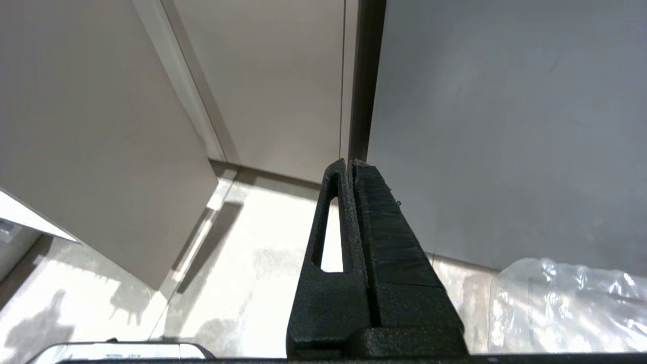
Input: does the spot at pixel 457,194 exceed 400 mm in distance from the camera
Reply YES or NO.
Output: YES
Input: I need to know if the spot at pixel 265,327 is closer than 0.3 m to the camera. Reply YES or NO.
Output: NO
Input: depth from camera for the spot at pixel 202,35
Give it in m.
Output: about 0.575 m
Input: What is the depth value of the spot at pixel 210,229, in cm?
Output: about 89.3 cm
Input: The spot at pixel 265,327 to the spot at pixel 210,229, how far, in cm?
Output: about 30.6 cm
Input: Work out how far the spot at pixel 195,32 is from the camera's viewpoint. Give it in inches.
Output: about 22.6 in
